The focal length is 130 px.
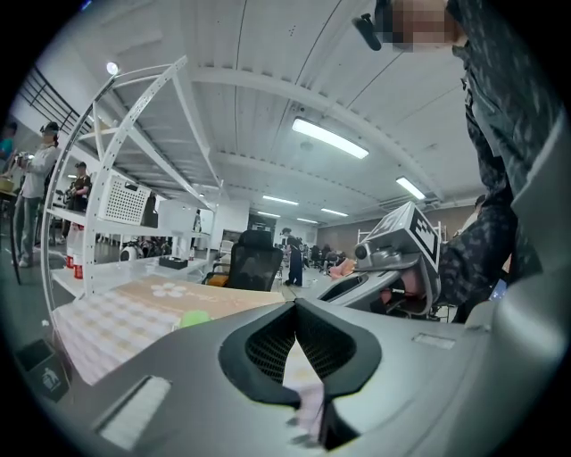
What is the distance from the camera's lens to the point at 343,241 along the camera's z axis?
4899 millimetres

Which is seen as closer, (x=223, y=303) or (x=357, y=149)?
(x=223, y=303)

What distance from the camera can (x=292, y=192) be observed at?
14.969 ft

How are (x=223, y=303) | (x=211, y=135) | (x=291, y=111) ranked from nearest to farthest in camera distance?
(x=223, y=303) < (x=291, y=111) < (x=211, y=135)

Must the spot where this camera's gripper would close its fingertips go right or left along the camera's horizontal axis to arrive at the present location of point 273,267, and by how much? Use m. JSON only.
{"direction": "left", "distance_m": 0.129}

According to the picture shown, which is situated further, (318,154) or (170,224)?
(318,154)

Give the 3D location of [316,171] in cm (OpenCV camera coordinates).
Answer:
(70.8, -143.5, 315.5)

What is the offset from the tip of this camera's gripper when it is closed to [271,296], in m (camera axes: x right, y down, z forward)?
(-0.097, 0.320, 0.592)

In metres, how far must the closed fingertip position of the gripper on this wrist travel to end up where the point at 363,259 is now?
0.103

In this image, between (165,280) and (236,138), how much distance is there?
105.15 inches

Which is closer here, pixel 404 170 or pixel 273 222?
pixel 404 170

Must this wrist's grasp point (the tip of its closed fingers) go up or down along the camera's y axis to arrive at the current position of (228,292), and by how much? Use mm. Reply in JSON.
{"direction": "down", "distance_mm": 283}

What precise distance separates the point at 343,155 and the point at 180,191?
2722mm

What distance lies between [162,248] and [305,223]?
4.768 meters

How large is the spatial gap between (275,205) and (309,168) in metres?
2.427

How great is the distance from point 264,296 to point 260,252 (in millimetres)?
543

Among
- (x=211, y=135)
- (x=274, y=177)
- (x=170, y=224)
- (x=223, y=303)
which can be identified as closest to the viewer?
(x=223, y=303)

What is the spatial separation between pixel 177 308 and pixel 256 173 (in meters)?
3.764

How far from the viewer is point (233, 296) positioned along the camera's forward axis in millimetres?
617

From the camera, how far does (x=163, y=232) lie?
0.770m

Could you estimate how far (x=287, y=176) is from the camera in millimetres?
3334

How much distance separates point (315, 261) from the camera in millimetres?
5159

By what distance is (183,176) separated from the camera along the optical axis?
174.9 centimetres

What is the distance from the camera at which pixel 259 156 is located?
9.268ft

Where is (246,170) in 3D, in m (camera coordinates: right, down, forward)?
(-1.128, -1.644, 3.455)

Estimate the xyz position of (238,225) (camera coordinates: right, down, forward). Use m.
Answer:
(-2.039, -0.177, 5.425)

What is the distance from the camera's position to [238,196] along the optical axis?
5.072 metres
